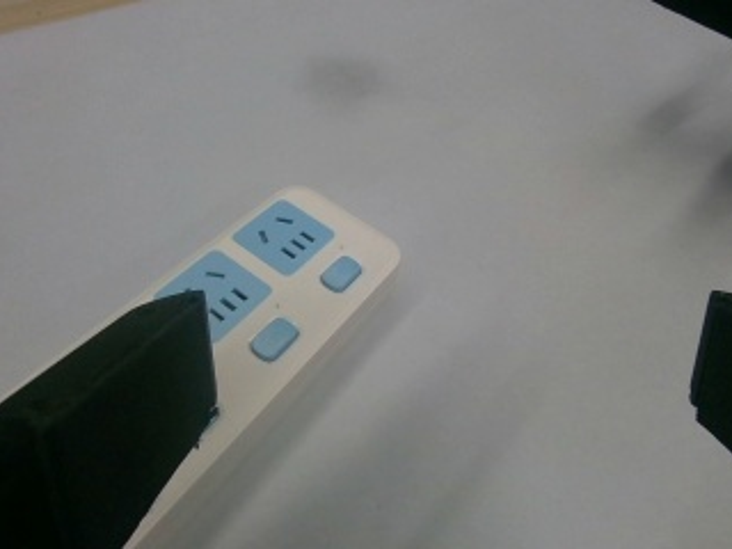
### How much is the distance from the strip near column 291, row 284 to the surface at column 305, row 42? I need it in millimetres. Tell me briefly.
I get 244 mm.

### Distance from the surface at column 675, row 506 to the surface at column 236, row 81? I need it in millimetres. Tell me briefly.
Estimated: 346 mm.

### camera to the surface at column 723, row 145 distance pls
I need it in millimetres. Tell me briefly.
368 mm, roughly.

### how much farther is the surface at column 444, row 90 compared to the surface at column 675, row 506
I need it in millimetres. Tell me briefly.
163 mm more distance.

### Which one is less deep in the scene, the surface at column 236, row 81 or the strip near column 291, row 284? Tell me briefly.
I'd say the strip near column 291, row 284.

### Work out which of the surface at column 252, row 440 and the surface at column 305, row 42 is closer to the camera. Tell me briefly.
The surface at column 252, row 440, I think.

